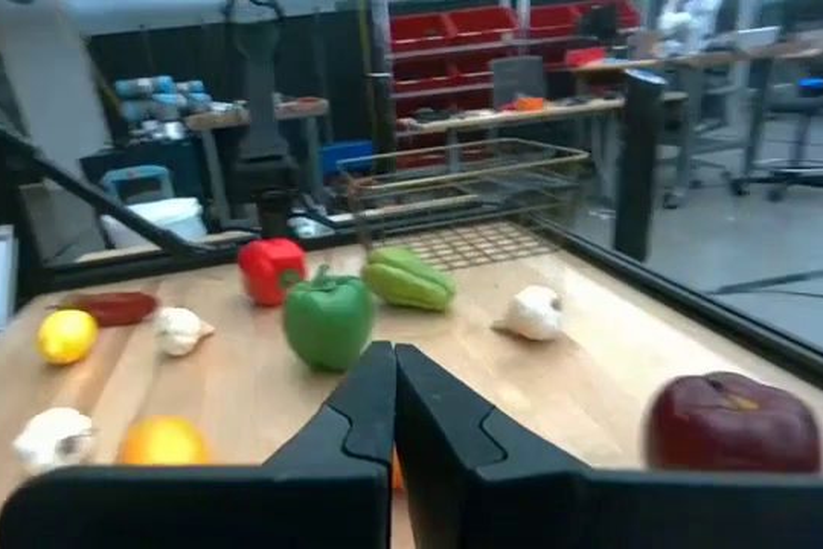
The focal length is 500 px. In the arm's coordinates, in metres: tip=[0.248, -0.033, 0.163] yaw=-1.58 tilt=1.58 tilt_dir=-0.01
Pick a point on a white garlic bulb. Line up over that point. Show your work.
White garlic bulb: pixel (532, 317)
Where the gripper would land: below the image
Offset right in the image ~ 0.125 m
Offset up in the image ~ 0.292 m
Image right, in the arm's axes = (cos(yaw), sin(yaw)) = (cos(-1.58), sin(-1.58)) = (-0.009, -1.000)
Image up, in the arm's axes = (-sin(yaw), cos(yaw)) = (1.000, -0.009)
Move = offset right * image right + offset up * image up = 0.125 * (-0.009, -1.000) + 0.292 * (1.000, -0.009) = (0.291, -0.128) m
Goal = tip + move = (0.248, -0.033) + (0.291, -0.128) = (0.539, -0.161) m
Length of the move = sqrt(0.291**2 + (-0.128)**2) = 0.318 m
Lined up already (within 0.02 m)? 0.318 >= 0.02, so no
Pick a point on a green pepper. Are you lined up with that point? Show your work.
Green pepper: pixel (403, 279)
Where the gripper would land: below the image
Offset right in the image ~ 0.023 m
Offset up in the image ~ 0.378 m
Image right, in the arm's axes = (cos(yaw), sin(yaw)) = (cos(-1.58), sin(-1.58)) = (-0.009, -1.000)
Image up, in the arm's axes = (-sin(yaw), cos(yaw)) = (1.000, -0.009)
Move = offset right * image right + offset up * image up = 0.023 * (-0.009, -1.000) + 0.378 * (1.000, -0.009) = (0.378, -0.026) m
Goal = tip + move = (0.248, -0.033) + (0.378, -0.026) = (0.626, -0.059) m
Length of the move = sqrt(0.378**2 + (-0.026)**2) = 0.379 m
Lined up (within 0.02 m)? 0.379 >= 0.02, so no
